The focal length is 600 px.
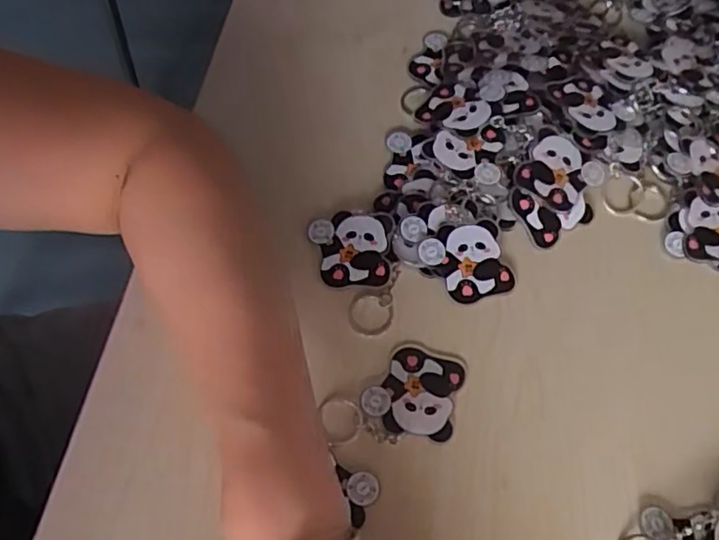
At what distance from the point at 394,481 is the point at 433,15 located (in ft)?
1.06

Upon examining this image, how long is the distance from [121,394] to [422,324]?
6.36 inches

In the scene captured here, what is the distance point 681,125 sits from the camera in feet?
1.25

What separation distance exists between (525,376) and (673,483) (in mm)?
89

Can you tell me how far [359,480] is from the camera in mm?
300

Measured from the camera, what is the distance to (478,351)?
33.3cm

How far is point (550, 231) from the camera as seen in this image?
36.2 cm

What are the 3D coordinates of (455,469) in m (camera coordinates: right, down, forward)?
(0.049, 0.102, 0.306)

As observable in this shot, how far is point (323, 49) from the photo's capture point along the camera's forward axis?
426 millimetres

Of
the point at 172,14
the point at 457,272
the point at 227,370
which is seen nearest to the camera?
the point at 227,370

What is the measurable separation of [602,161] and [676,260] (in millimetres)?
74

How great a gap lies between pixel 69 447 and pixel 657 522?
292 mm

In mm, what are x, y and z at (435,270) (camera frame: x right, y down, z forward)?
(44, 0, 349)

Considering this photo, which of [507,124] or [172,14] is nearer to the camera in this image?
[507,124]

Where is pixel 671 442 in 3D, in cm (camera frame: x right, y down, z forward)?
(16.4, 9.0, 31.5)

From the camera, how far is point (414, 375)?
32.5cm

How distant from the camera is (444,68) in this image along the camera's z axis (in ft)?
1.33

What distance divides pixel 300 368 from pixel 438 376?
0.10 meters

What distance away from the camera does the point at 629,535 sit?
293mm

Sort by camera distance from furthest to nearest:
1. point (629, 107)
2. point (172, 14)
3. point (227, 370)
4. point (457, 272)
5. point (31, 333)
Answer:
point (172, 14) → point (31, 333) → point (629, 107) → point (457, 272) → point (227, 370)

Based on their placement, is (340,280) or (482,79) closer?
(340,280)

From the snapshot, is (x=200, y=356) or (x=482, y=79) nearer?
(x=200, y=356)

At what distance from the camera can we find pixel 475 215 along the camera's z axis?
1.193 ft
